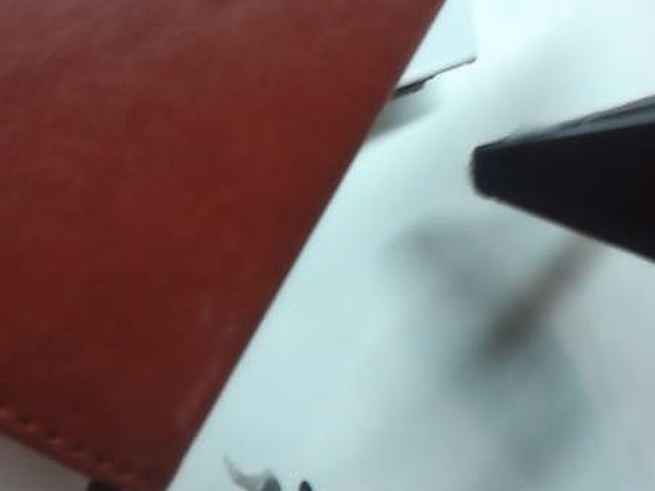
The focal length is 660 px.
The distance between the lens and pixel (69, 132) is 10 cm.
From the lens, pixel (585, 30) is about 25 cm away.
Pixel (287, 455) appears at a camera distance of 17 cm.
The distance from the camera to pixel (280, 333) is 17 cm.
